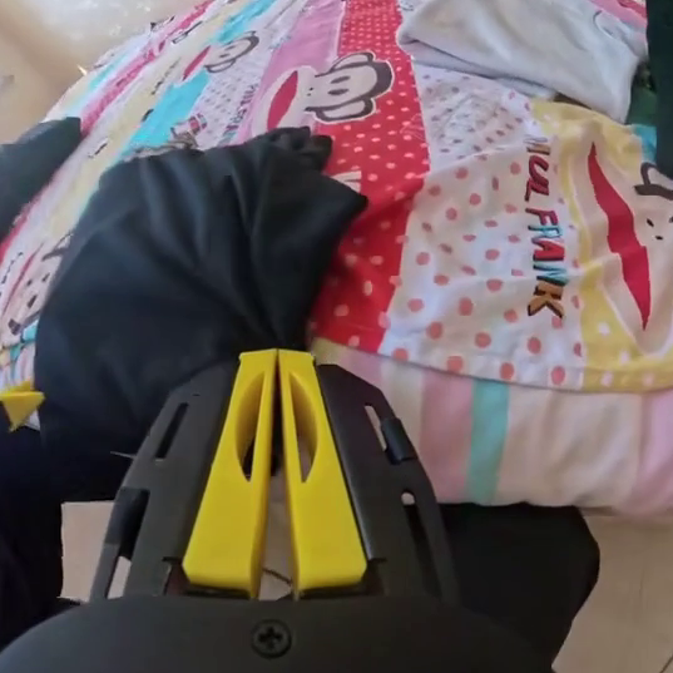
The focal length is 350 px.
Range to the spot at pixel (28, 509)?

Around 0.323m

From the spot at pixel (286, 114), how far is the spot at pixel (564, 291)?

Around 0.350m

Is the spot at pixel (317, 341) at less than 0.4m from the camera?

Yes

